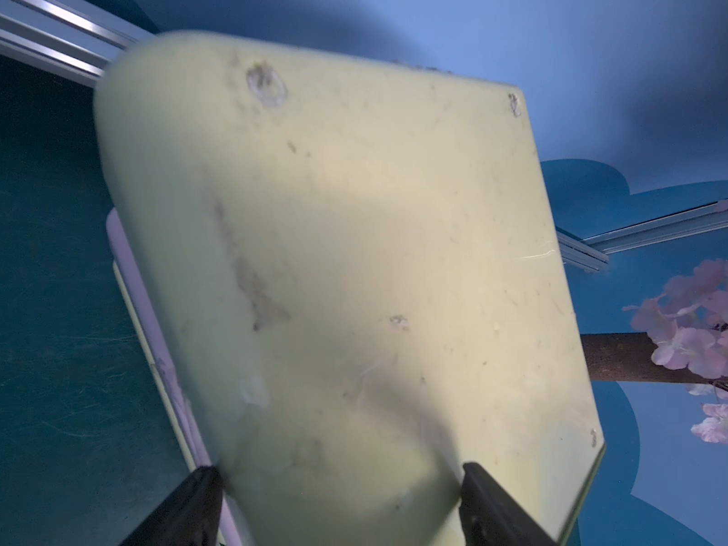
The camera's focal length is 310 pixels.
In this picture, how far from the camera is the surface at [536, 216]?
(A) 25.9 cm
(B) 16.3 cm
(B) 16.3 cm
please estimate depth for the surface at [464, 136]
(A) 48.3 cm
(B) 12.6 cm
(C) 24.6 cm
(B) 12.6 cm
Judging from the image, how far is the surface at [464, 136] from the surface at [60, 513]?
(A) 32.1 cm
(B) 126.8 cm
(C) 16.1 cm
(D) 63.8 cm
(A) 32.1 cm
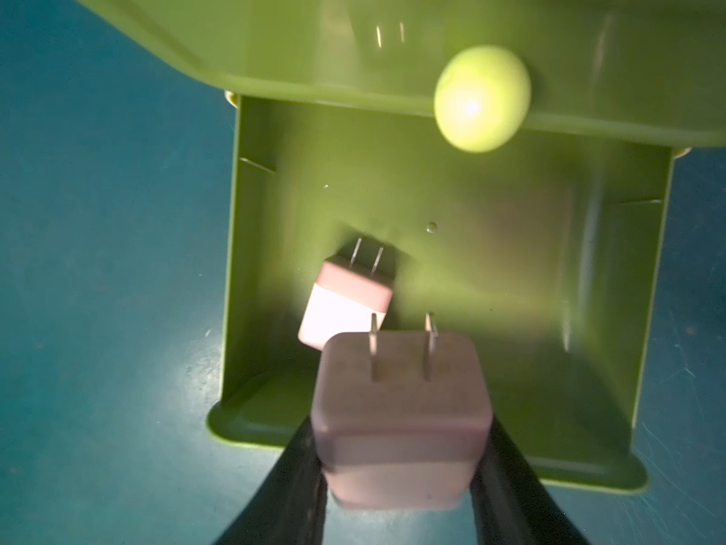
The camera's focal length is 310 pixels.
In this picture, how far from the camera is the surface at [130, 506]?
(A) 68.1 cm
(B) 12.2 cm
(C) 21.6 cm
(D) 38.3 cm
(C) 21.6 cm
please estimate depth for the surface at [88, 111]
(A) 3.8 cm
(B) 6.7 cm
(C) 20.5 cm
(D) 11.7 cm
(C) 20.5 cm
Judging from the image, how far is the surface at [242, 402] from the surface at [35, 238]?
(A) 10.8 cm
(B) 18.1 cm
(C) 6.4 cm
(B) 18.1 cm
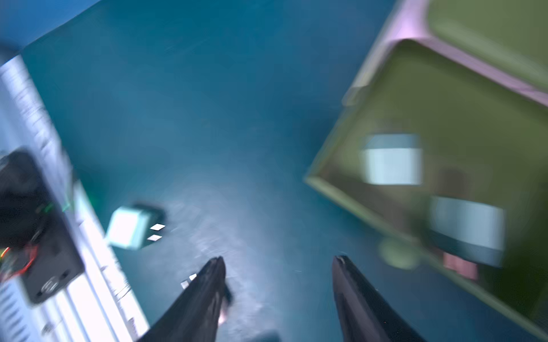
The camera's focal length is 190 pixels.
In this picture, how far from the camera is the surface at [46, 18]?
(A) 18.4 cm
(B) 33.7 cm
(B) 33.7 cm
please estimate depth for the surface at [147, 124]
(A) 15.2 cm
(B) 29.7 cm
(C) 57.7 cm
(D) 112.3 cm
(B) 29.7 cm
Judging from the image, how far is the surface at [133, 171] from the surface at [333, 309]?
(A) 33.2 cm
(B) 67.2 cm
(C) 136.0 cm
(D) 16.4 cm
(A) 33.2 cm
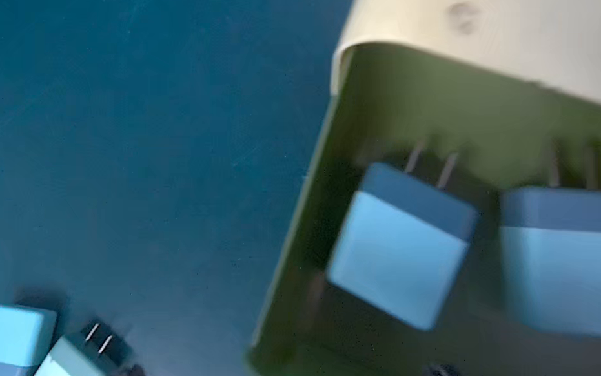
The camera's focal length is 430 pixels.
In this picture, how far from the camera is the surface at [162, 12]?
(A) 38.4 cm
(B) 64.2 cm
(A) 38.4 cm
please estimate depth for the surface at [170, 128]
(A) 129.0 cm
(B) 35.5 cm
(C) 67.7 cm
(B) 35.5 cm
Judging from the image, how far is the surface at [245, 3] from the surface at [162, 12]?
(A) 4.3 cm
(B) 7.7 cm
(B) 7.7 cm
